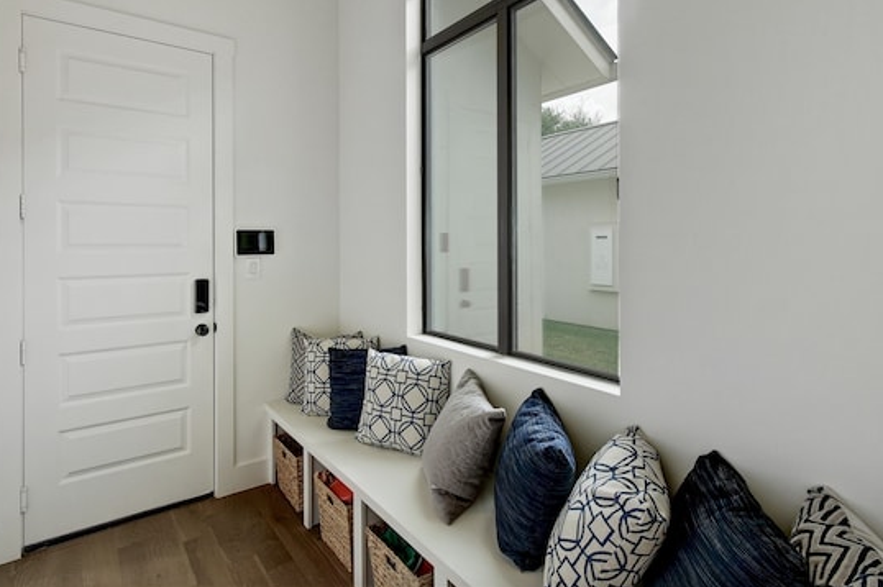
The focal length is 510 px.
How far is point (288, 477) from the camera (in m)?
2.473
